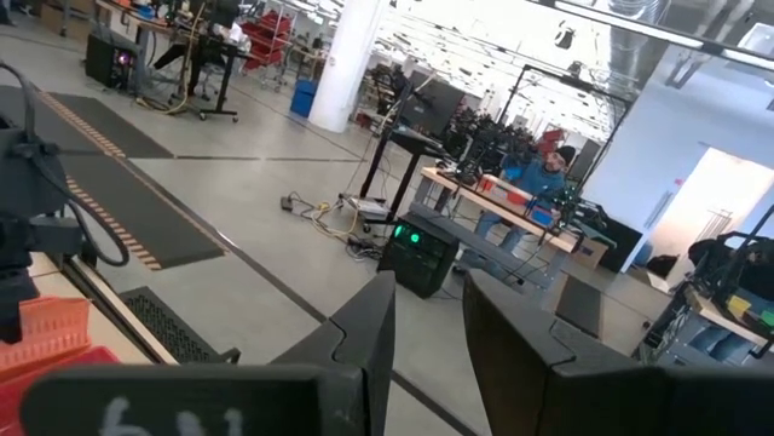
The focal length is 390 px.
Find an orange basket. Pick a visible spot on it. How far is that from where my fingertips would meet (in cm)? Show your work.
Where the fingertips would meet: pixel (429, 288), depth: about 10.9 cm
Orange basket: pixel (55, 316), depth: about 48.8 cm
Ahead = object depth - fingertip depth = 48.8 - 10.9 = 37.9 cm
Right of the fingertips: about -43.4 cm
Down from the fingertips: about 10.1 cm
Distance = sqrt(ahead^2 + right^2 + down^2) = sqrt(37.9^2 + (-43.4)^2 + 10.1^2) = 58.5 cm
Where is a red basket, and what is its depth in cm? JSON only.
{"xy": [9, 401], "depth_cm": 44.5}
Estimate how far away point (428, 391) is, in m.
2.131
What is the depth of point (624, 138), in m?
4.889
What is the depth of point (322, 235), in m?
3.428
